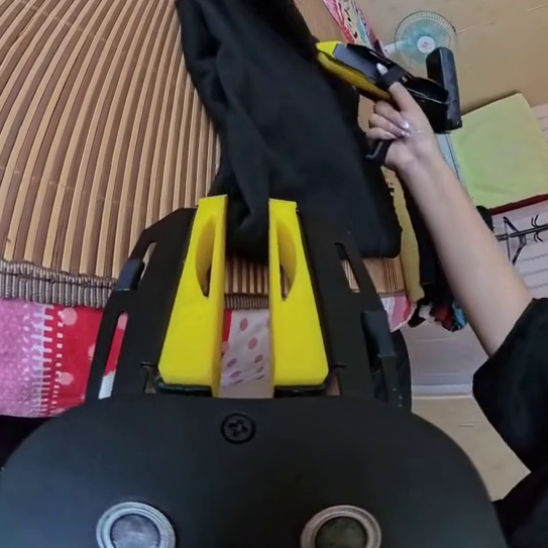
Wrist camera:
distance pixel <17, 292> and pixel <236, 308>
[mm] 144
distance pixel <145, 310> and pixel <65, 51>
[mm] 167
distance pixel <73, 144> and pixel <236, 343>
[mm] 178
